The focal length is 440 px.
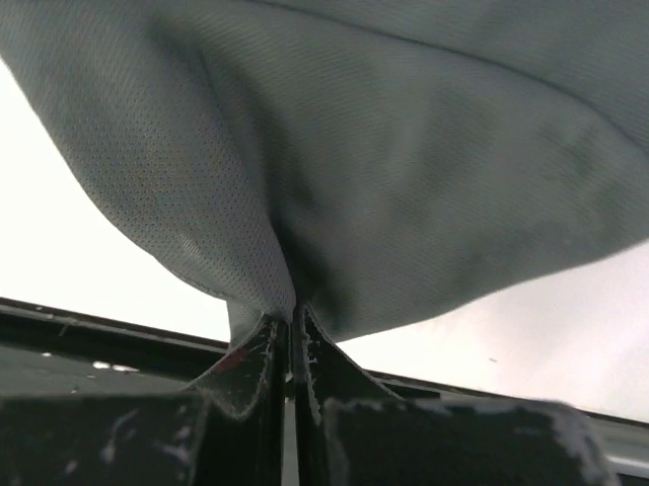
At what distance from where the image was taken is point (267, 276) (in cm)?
12.4

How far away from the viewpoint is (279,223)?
13.5 centimetres

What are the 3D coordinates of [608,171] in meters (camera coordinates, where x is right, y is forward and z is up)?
(0.076, 0.120, 0.019)

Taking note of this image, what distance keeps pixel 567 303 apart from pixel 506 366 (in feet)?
0.112

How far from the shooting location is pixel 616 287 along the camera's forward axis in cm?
14.5

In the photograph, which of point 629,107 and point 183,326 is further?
point 183,326

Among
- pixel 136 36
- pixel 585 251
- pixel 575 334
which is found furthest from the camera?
pixel 575 334

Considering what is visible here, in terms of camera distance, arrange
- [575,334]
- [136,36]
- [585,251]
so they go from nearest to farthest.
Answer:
[136,36] → [585,251] → [575,334]

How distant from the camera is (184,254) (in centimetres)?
12.3

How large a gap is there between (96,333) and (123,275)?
3.5 cm

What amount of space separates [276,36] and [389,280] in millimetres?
78

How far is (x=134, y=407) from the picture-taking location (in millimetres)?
33

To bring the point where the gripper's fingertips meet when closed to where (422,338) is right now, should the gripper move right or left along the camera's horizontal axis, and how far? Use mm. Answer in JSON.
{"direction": "right", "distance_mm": 47}

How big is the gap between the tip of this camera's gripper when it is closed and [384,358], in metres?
0.045

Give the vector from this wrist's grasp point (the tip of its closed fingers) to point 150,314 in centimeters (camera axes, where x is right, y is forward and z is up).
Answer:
(-5.3, 1.1, -0.5)

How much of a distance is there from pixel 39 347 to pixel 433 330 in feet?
0.511

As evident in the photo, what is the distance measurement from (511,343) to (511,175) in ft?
0.226

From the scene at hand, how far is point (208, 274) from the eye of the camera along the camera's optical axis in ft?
0.411

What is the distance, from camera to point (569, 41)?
0.350ft

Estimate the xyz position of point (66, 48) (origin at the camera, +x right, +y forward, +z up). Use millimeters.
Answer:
(-61, 100, 46)

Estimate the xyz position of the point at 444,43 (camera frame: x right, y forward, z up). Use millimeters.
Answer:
(29, 107, 48)

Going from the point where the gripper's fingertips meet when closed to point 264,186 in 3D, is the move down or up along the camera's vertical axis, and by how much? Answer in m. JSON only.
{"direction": "up", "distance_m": 0.038}

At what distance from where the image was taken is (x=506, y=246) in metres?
0.134

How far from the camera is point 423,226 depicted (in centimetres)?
13.2

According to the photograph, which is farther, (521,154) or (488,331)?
(488,331)
